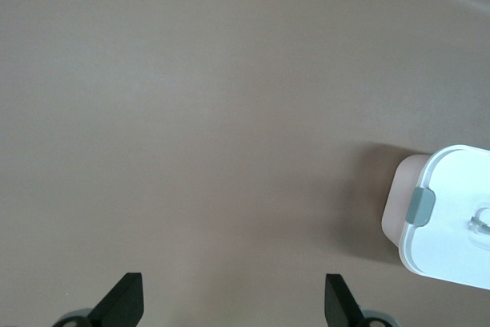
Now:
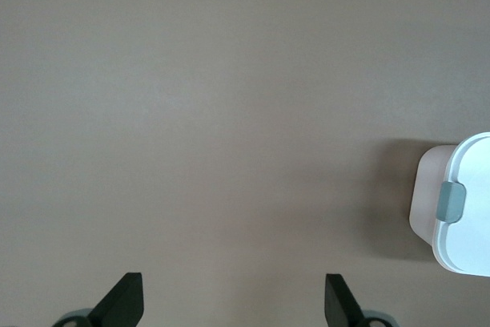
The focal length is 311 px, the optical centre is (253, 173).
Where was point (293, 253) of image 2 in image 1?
[268, 243]
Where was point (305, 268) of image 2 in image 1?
[278, 258]
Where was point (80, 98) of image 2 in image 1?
[73, 66]
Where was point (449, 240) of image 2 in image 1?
[415, 242]
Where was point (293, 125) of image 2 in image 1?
[281, 118]
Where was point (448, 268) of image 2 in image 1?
[411, 269]
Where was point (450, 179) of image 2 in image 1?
[422, 185]
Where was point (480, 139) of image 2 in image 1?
[453, 150]
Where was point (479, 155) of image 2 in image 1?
[451, 166]
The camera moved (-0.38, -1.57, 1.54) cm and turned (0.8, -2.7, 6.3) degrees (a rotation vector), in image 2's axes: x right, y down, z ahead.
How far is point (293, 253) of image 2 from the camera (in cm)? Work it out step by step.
In image 1: (268, 243)
Lens distortion: small
Without the rotation = (268, 243) rotated by (-0.8, 2.7, -6.3) degrees = (291, 245)
Shift in y = 245 − 253 = -8 px, too small to triangulate
Depth by eye ≈ 66.7 cm
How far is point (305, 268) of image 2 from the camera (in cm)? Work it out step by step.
In image 1: (278, 258)
Lens distortion: small
Without the rotation = (278, 258) rotated by (-0.8, 2.7, -6.3) degrees = (302, 259)
Shift in y = 259 − 268 = -9 px, too small to triangulate
Depth by eye ≈ 67.2 cm
